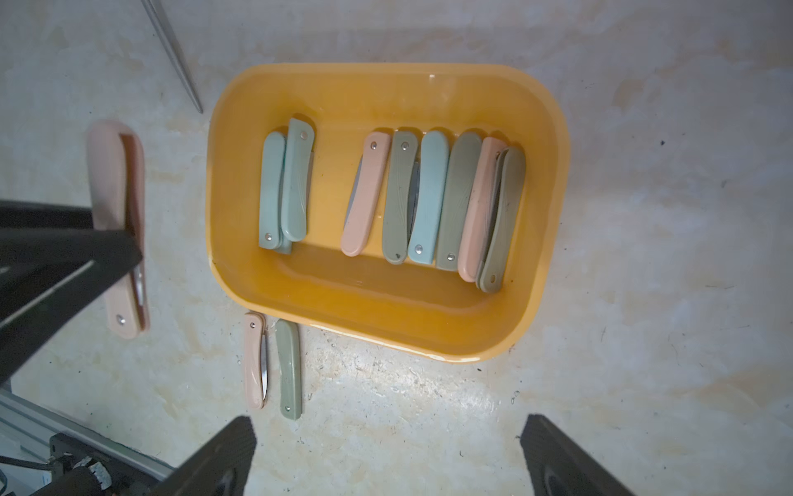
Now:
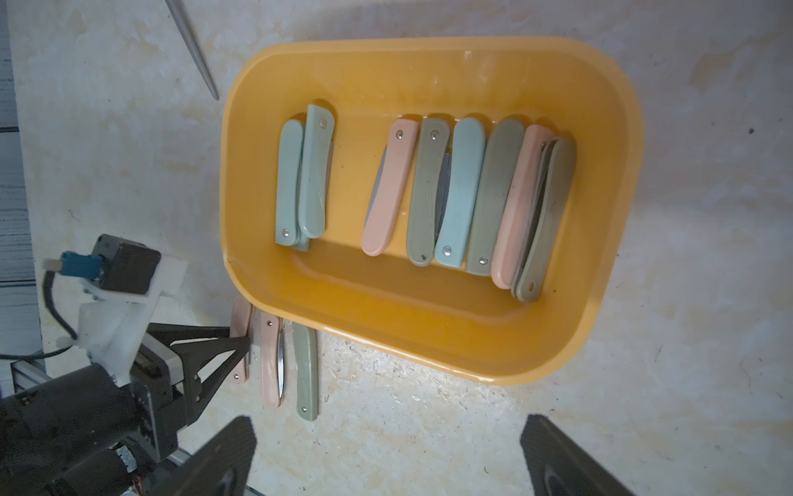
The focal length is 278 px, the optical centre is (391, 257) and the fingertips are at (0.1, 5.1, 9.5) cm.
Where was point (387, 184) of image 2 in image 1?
[364, 190]
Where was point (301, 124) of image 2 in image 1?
[283, 136]
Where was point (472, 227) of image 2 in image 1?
[440, 227]
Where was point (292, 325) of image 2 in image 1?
[275, 326]
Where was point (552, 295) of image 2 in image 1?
[510, 285]
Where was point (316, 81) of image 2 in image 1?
[296, 97]
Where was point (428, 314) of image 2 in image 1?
[404, 308]
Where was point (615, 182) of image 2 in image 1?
[550, 184]
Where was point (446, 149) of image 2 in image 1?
[415, 158]
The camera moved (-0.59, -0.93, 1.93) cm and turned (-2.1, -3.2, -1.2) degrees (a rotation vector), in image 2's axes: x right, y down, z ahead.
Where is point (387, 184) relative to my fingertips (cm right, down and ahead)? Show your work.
In image 1: (364, 190)
Lens distortion: small
Without the rotation = (364, 190) rotated by (2.1, 3.2, 1.2) degrees = (381, 179)
Disparity in x = 381 - 387 = -6 px, too small to triangulate
Depth ≈ 21.5 cm
Right of the camera ≈ -0.3 cm
Down from the camera ≈ -5.3 cm
Offset = (right, down, depth) - fingertips = (-0.3, -5.3, 21.5) - (0.1, 5.1, 9.5) = (-0.4, -10.4, 12.0) cm
Between the fingers? no
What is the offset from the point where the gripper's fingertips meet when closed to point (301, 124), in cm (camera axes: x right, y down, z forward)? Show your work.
In image 1: (283, 136)
Lens distortion: small
Without the rotation = (283, 136) rotated by (2.1, 3.2, 1.2) degrees = (301, 124)
Disparity in x = 301 - 301 = 0 px, too small to triangulate
Depth ≈ 22.5 cm
Right of the camera ≈ -7.2 cm
Down from the camera ≈ -10.0 cm
Offset = (right, down, depth) - fingertips = (-7.2, -10.0, 22.5) - (0.1, 5.1, 9.5) = (-7.3, -15.1, 13.0) cm
Between the fingers? no
